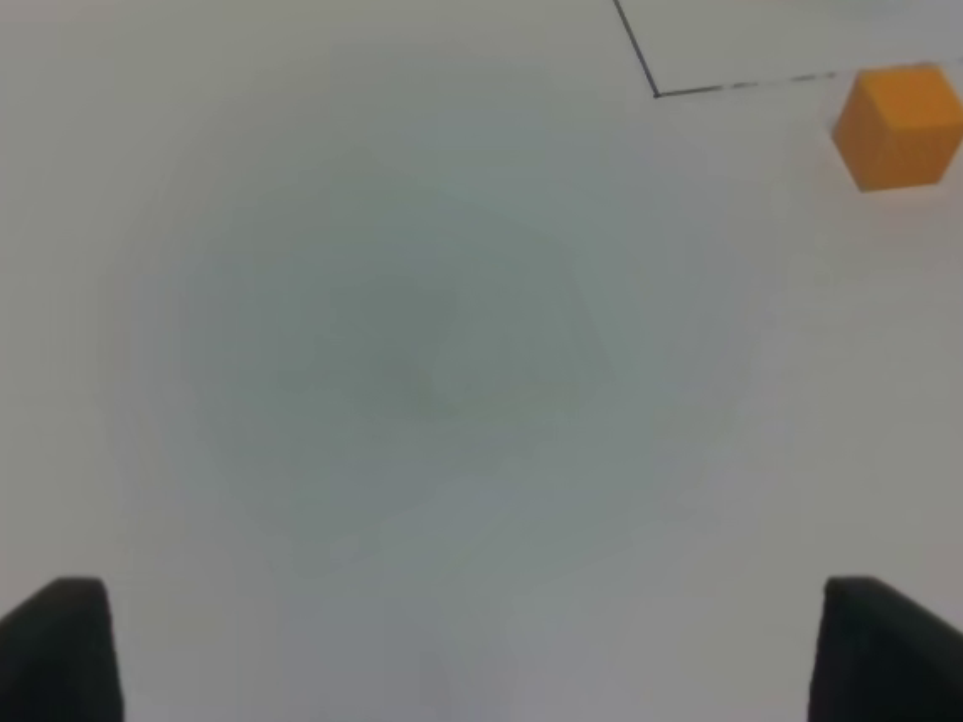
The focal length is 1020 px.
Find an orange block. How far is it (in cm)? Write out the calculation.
Location: (903, 123)
Endpoints: (896, 68), (907, 185)
Apparent size = sqrt((907 - 896)**2 + (185 - 68)**2) = 118 px
Real size ~ 5.4 cm
Depth = focal length * real size / apparent size = 1020 * 5.4 / 118 = 46.7 cm
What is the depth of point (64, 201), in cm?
47.0
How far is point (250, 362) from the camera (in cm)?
42.2
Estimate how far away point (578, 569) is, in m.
0.372
